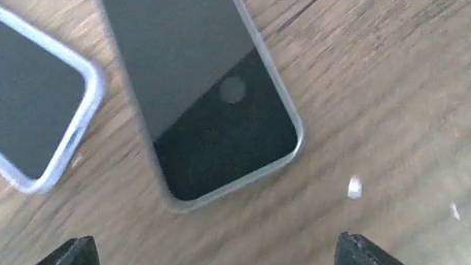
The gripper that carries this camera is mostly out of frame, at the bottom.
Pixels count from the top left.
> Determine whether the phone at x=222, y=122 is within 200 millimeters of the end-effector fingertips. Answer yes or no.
Yes
